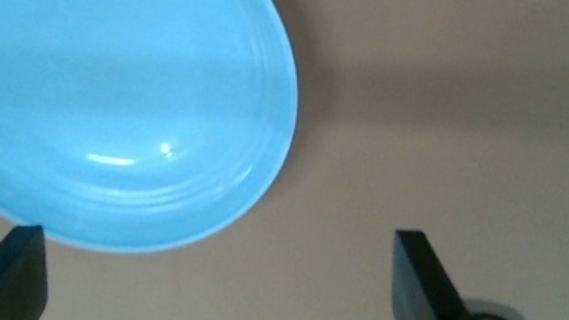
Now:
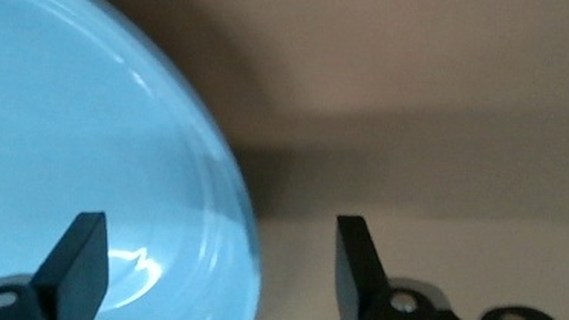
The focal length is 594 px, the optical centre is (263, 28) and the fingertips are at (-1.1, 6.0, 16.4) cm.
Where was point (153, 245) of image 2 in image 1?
[215, 132]
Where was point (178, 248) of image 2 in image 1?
[234, 138]
